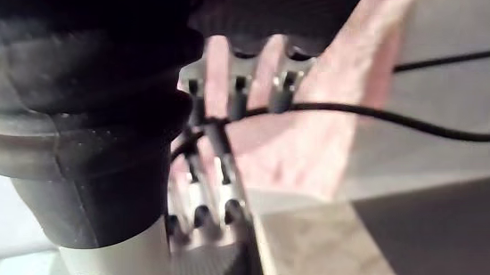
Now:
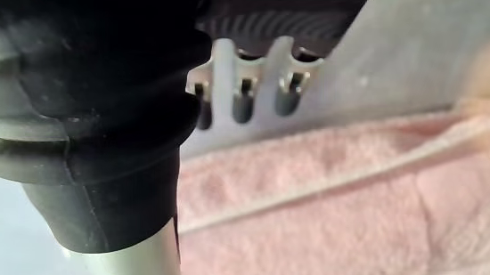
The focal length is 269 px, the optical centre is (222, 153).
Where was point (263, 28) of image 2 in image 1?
on the gripper
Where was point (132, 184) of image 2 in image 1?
on the gripper
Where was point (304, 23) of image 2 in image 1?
on the gripper
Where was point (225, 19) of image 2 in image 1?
on the gripper
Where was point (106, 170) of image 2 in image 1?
on the gripper
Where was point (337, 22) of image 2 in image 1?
on the gripper
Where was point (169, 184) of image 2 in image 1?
on the gripper
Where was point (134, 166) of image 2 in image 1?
on the gripper
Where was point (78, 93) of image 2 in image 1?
on the gripper
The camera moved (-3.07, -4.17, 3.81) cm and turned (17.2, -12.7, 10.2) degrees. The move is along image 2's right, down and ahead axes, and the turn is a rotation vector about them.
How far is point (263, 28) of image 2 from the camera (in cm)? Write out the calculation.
In image 1: it moves with the camera, so can't triangulate
Estimated depth ≈ 8.7 cm
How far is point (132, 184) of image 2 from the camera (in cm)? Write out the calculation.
In image 1: it moves with the camera, so can't triangulate
Estimated depth ≈ 6.4 cm
